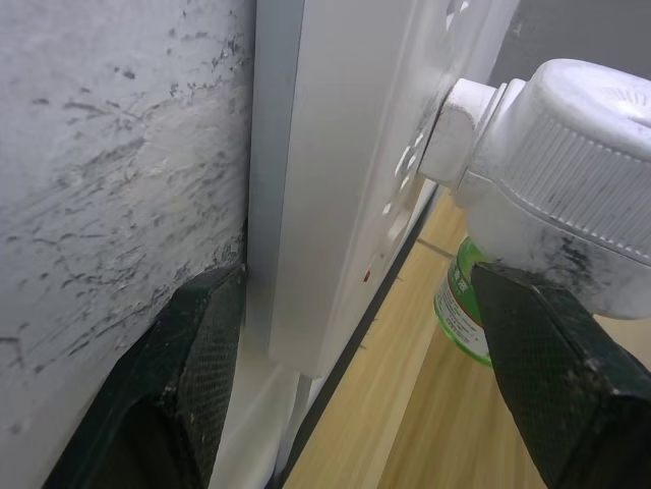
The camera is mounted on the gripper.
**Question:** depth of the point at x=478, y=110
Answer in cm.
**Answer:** 9.6

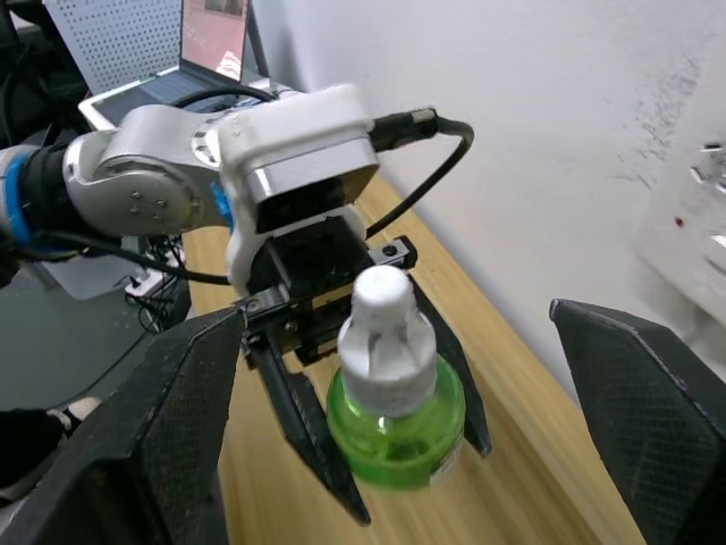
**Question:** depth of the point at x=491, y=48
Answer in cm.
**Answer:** 35.1

